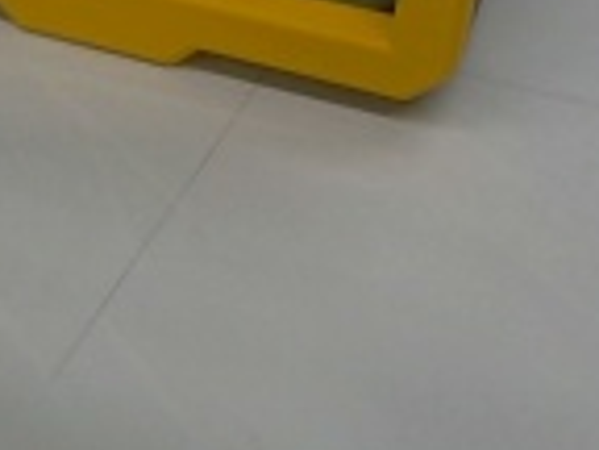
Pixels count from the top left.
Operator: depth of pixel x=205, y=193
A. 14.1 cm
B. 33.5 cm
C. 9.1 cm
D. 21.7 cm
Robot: D.
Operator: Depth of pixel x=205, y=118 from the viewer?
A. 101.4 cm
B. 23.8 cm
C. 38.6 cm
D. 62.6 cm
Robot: B.
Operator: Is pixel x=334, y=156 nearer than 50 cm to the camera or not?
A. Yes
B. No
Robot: A.
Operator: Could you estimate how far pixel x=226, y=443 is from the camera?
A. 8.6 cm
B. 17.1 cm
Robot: B.
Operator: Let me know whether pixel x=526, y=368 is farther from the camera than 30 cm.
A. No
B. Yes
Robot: A.
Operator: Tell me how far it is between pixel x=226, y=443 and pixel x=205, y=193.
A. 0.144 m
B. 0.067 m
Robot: B.
